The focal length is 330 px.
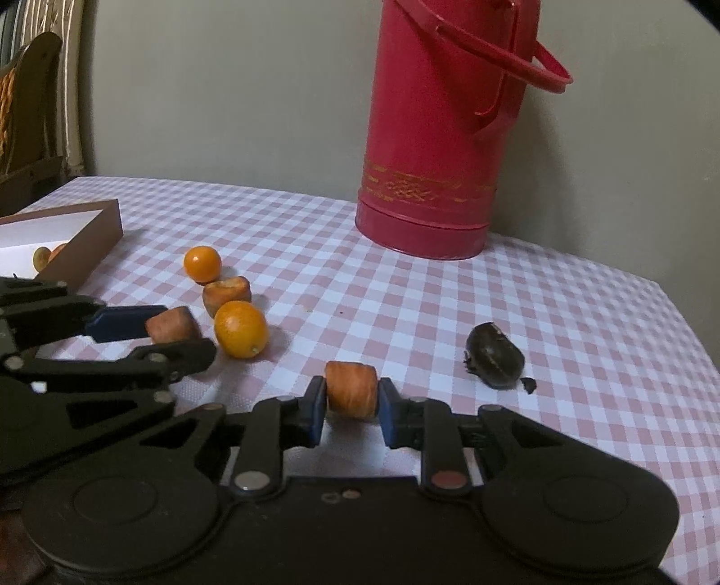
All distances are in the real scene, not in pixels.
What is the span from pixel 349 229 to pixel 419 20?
9.11 inches

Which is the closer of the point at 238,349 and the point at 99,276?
the point at 238,349

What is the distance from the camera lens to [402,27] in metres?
0.22

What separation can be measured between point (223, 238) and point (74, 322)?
21.6 centimetres

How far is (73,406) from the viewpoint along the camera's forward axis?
0.07 meters

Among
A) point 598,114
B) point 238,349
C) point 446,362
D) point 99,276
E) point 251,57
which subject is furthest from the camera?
point 251,57

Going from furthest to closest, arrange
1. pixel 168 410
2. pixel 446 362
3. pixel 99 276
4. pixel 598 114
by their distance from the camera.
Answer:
pixel 598 114 > pixel 99 276 > pixel 446 362 > pixel 168 410

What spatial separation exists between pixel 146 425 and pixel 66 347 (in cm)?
17.1

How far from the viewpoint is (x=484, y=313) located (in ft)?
0.85

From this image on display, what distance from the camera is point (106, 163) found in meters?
0.57

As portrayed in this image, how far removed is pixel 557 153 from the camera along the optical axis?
1.144ft

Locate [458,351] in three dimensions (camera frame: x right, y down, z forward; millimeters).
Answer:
(73, 32, 220)

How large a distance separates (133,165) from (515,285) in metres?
0.72

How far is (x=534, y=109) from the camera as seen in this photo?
0.33 metres

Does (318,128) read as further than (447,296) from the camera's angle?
Yes

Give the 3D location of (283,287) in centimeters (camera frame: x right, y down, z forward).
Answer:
(-5.4, -1.4, 26.3)

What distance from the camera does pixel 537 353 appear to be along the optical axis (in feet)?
0.74

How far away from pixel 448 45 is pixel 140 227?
377mm

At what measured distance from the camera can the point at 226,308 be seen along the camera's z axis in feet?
0.61

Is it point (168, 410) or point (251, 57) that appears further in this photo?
point (251, 57)

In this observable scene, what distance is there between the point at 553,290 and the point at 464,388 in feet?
0.62

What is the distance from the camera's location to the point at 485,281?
30.2 cm

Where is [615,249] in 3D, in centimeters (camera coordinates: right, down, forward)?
(39.4, -8.3, 38.2)
